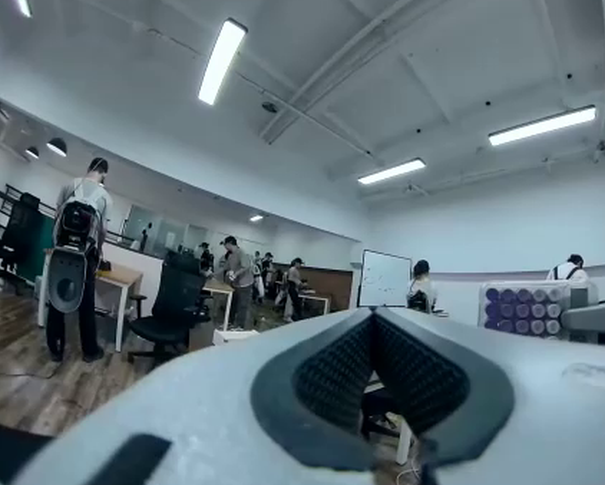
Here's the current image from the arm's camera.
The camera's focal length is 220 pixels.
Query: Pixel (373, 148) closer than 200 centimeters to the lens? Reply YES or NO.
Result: NO
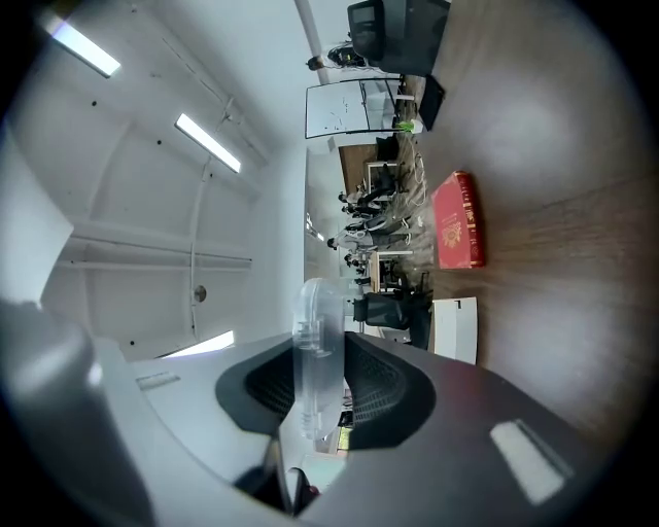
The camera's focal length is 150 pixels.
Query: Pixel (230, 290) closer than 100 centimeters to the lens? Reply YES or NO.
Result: NO
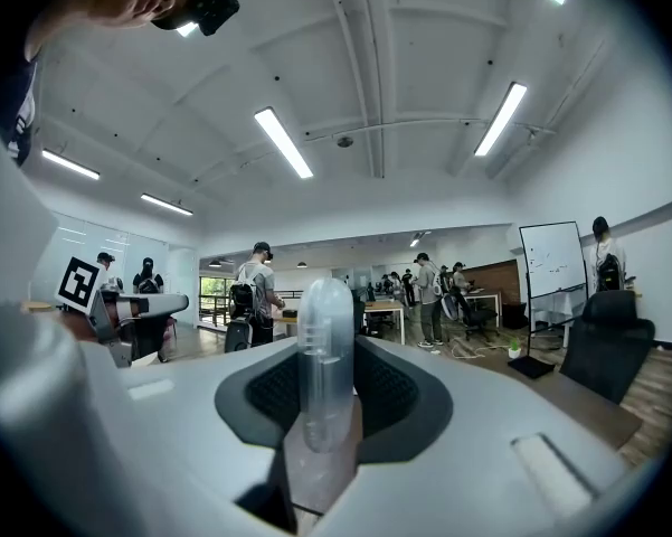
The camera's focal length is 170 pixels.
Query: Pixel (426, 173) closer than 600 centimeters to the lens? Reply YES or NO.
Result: YES
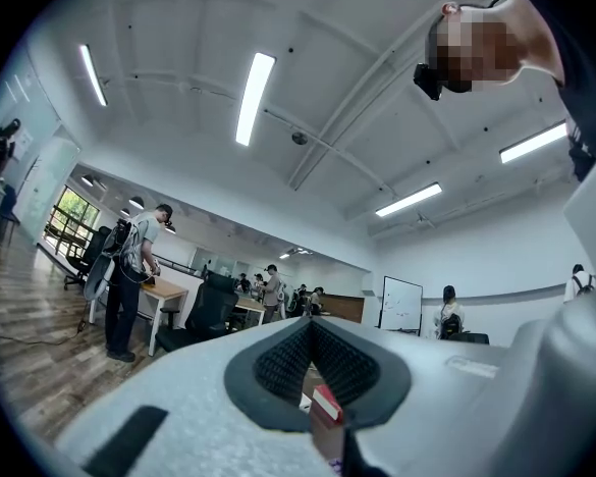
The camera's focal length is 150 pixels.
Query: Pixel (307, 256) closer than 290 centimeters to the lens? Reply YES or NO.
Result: NO
